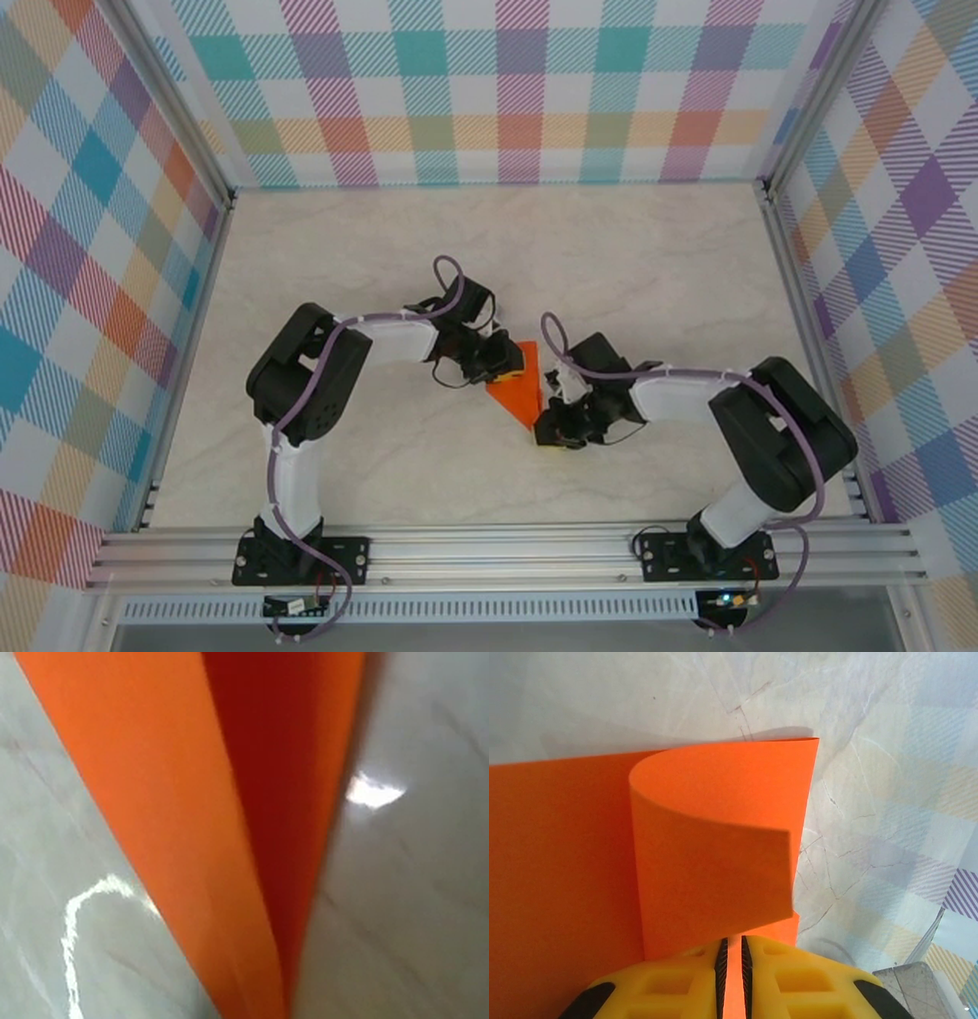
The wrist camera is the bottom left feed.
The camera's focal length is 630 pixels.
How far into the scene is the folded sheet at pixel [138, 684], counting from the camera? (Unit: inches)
2.9in

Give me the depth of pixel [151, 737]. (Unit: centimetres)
7.5cm

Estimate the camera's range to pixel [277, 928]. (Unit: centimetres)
7.4cm

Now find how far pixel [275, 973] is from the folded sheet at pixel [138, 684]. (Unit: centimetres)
3.8cm

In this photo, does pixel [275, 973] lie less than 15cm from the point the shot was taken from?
Yes

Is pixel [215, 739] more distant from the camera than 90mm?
No

